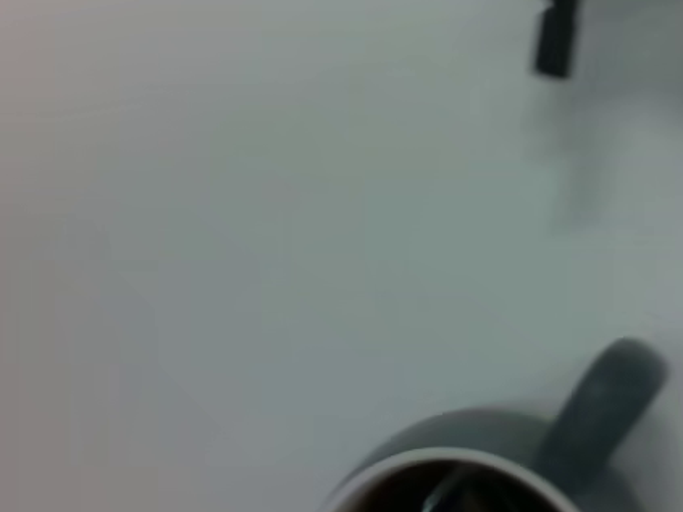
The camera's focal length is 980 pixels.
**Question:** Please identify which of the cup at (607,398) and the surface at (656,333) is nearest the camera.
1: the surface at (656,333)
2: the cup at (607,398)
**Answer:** 2

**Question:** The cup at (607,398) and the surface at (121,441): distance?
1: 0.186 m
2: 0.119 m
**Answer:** 1

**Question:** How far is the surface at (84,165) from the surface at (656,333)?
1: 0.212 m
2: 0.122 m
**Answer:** 1

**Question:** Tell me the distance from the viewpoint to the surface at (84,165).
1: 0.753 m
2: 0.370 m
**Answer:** 2

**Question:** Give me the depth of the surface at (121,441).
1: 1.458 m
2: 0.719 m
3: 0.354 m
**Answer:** 3

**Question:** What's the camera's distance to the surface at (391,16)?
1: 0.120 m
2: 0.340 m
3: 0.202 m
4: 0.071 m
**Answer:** 2

